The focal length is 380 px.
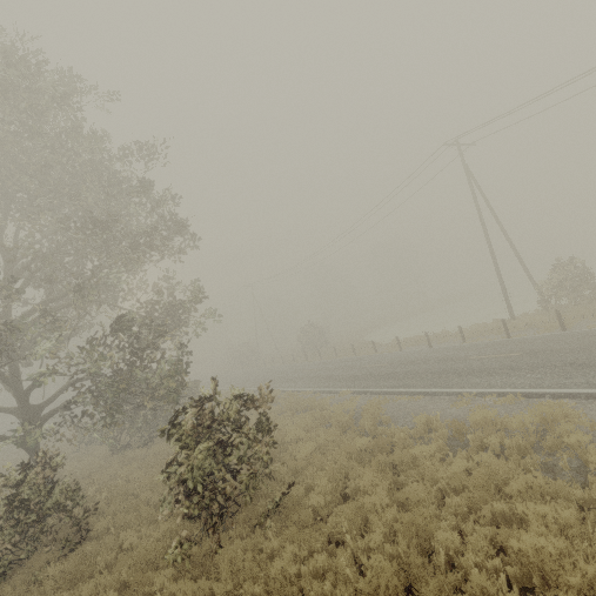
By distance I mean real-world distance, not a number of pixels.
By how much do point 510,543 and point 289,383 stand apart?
20.4 m

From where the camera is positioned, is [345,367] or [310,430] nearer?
[310,430]

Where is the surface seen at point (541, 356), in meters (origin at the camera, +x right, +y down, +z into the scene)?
(8.46, 2.05, 13.29)

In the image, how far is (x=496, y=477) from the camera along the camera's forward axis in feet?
21.9

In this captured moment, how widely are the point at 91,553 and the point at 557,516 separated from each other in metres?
9.69

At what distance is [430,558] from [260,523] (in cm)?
362

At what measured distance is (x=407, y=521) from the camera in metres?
6.11

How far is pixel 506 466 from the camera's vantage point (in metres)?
6.86

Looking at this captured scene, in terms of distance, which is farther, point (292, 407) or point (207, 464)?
point (292, 407)

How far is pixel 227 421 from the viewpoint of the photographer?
8.98 meters

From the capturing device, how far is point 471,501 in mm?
6966

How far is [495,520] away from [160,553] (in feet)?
21.4

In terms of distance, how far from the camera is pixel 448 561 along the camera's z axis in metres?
5.60

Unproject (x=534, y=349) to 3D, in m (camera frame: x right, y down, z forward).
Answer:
(8.97, 1.97, 14.51)

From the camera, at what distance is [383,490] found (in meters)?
7.47

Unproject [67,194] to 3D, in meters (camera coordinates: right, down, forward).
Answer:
(-9.69, -4.34, 15.55)

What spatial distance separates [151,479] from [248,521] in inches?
195

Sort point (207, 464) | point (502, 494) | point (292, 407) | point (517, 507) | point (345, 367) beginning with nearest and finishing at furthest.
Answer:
point (517, 507) → point (502, 494) → point (207, 464) → point (292, 407) → point (345, 367)

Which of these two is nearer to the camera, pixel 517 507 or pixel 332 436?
pixel 517 507

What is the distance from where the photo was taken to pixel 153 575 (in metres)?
7.06

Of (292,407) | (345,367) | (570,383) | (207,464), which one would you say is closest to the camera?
(207,464)

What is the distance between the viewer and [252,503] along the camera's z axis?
8.26m
